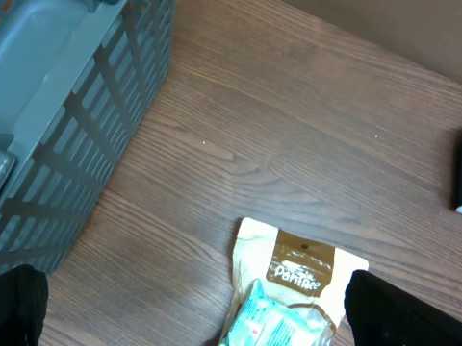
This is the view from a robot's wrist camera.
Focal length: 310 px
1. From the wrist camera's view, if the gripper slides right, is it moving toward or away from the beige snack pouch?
Toward
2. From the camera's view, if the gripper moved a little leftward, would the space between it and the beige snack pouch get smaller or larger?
Larger
